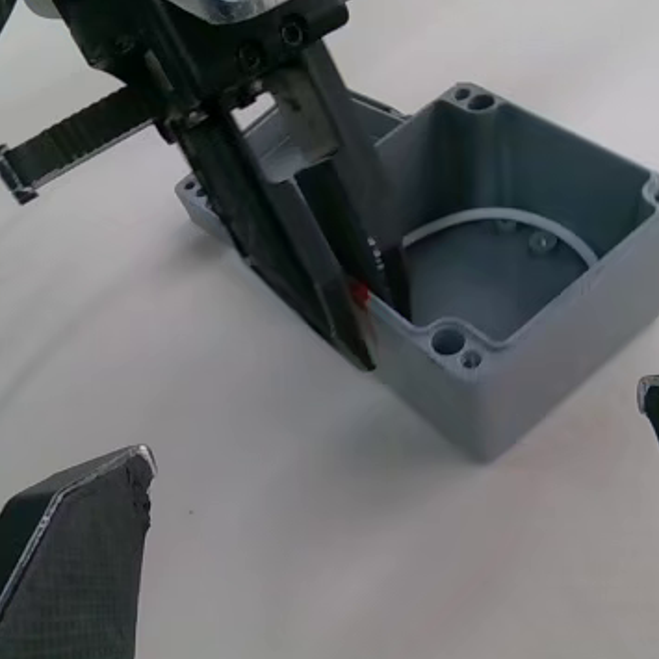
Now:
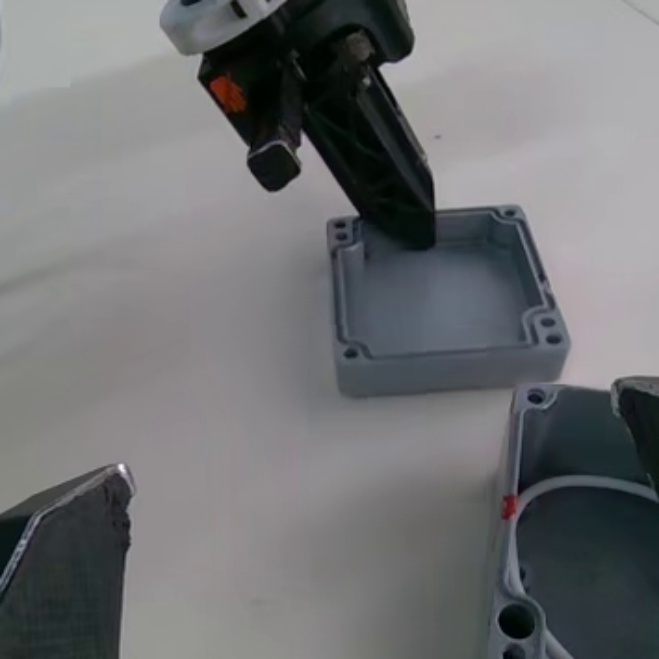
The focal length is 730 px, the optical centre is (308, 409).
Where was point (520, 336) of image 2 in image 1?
moved
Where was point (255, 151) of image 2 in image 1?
moved
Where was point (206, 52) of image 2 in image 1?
moved
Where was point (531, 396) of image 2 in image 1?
moved
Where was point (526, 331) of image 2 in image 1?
moved
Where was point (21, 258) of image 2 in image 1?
out of view
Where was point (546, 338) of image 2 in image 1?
moved
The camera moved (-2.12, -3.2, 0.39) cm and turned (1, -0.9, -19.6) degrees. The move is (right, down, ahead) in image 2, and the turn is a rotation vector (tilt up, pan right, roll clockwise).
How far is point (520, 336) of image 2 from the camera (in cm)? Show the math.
Same point in image 1: it moved, so can't triangulate
Estimated depth ≈ 24.7 cm
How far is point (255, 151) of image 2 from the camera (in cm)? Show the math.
Same point in image 1: it moved, so can't triangulate
Estimated depth ≈ 20.1 cm
